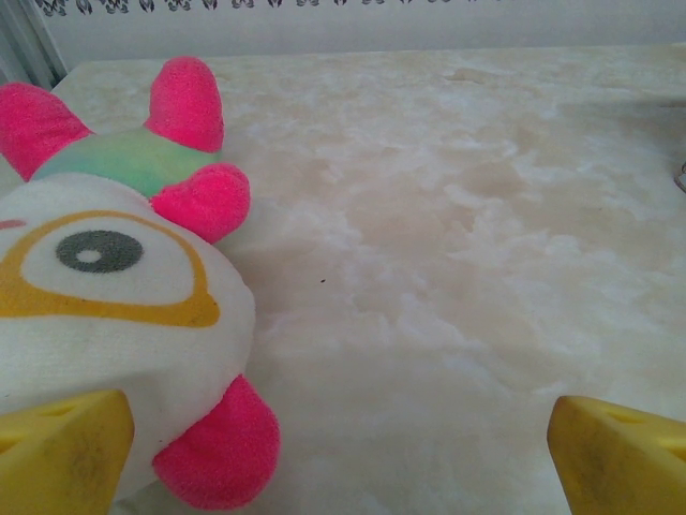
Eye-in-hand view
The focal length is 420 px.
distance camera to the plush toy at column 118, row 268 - 0.119 m.
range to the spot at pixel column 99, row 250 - 0.122 m.
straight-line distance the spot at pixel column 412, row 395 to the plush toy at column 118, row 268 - 0.116 m.
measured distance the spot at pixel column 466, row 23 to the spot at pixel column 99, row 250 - 0.396 m.
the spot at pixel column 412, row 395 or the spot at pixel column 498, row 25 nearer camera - The spot at pixel column 412, row 395.
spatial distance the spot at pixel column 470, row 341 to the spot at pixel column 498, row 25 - 0.341 m.
